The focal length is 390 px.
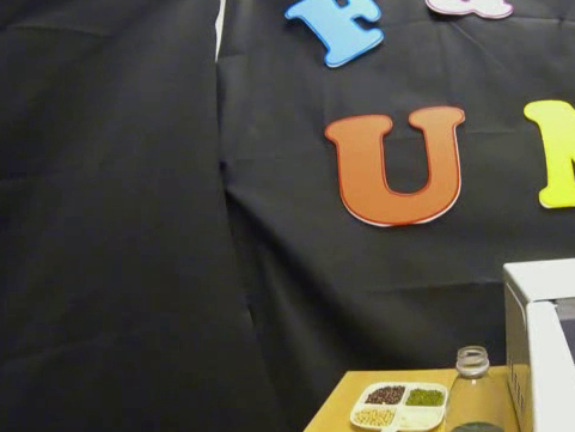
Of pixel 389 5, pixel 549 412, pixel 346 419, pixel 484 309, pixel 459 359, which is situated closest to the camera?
pixel 549 412

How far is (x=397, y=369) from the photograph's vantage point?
0.739 metres

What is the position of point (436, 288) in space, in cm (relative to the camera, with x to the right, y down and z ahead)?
(30.6, 16.8, 72.8)

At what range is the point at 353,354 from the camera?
2.613 feet

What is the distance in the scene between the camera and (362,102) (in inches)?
33.16

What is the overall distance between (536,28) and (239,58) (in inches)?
29.27

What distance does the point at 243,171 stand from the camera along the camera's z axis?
0.882 meters

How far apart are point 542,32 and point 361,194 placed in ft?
2.172

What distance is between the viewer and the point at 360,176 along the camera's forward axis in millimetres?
819

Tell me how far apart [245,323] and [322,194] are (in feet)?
1.185

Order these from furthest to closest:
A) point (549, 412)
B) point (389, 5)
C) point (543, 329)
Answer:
point (389, 5), point (543, 329), point (549, 412)

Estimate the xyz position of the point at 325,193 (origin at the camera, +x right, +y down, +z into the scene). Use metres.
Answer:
(0.082, -0.057, 0.837)

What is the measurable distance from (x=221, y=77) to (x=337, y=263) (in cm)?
61.5

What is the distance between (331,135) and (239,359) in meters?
0.595

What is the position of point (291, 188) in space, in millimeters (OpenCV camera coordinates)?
(6, -70, 856)

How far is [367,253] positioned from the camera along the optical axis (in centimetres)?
79.1

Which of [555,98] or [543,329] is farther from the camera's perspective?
[555,98]

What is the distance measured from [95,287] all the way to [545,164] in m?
0.941

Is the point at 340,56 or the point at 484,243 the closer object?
the point at 484,243

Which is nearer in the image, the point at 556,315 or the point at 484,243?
the point at 556,315

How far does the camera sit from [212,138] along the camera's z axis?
0.871m

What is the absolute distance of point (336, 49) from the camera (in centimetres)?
87.8

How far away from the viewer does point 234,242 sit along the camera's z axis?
871mm
